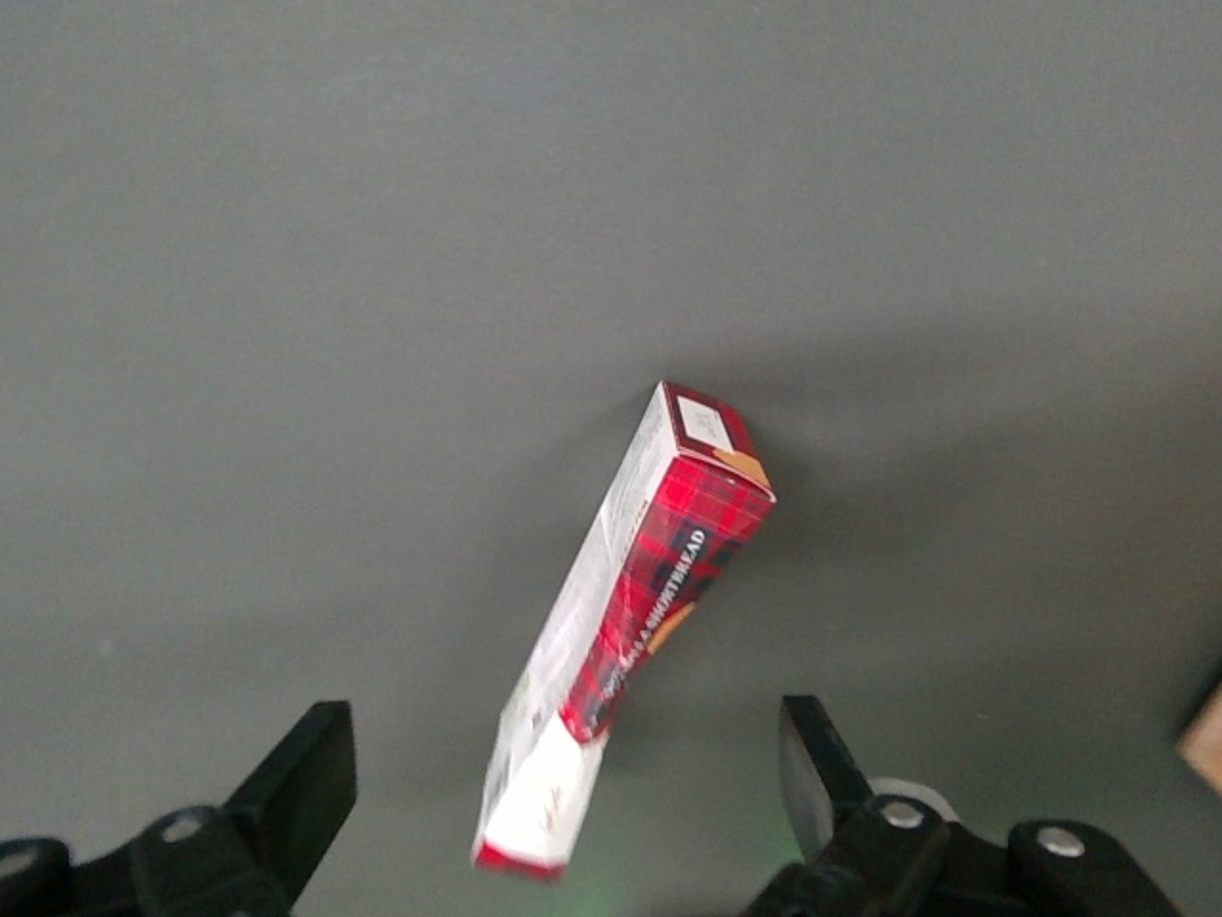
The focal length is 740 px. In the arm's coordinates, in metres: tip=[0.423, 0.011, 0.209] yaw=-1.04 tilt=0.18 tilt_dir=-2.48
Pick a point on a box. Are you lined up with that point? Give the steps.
Box: at (690, 495)
Going straight down, the gripper lands at: (577, 435)
Error right in the picture: about 0.042 m
Error up in the picture: about 0.005 m (as if seen from straight overhead; perspective puts the point's pixel below the landing spot)
Picture right, in the arm's axes = (cos(yaw), sin(yaw)) = (cos(-1.04), sin(-1.04)) = (0.506, -0.862)
Picture up, in the arm's axes = (-sin(yaw), cos(yaw)) = (0.862, 0.506)
Move = error right * picture right + error up * picture up = 0.042 * (0.506, -0.862) + 0.005 * (0.862, 0.506) = (0.026, -0.034) m
Target = tip + move = (0.423, 0.011) + (0.026, -0.034) = (0.449, -0.023) m
Length of the move = sqrt(0.026^2 + (-0.034)^2) = 0.043 m
Lined up (within 0.02 m)? 0.043 >= 0.02, so no
